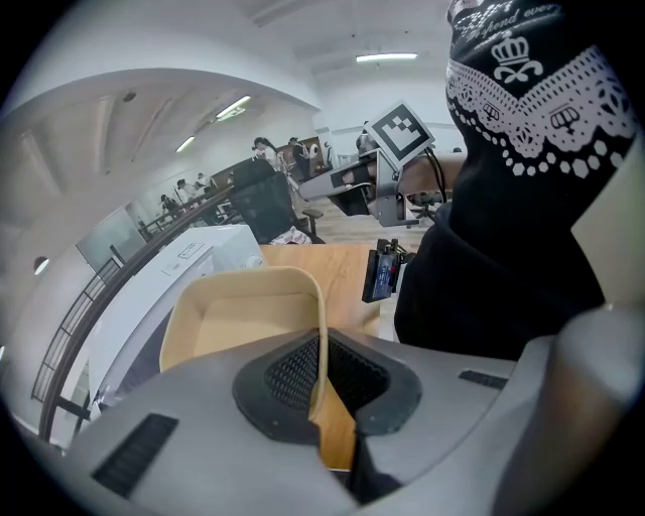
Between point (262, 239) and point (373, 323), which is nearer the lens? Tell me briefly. From the camera's viewpoint, the closer of point (373, 323) and point (262, 239) is point (373, 323).
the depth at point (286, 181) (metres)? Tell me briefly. Point (286, 181) sits 1.24 meters from the camera.
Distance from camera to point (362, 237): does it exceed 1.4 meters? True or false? True.
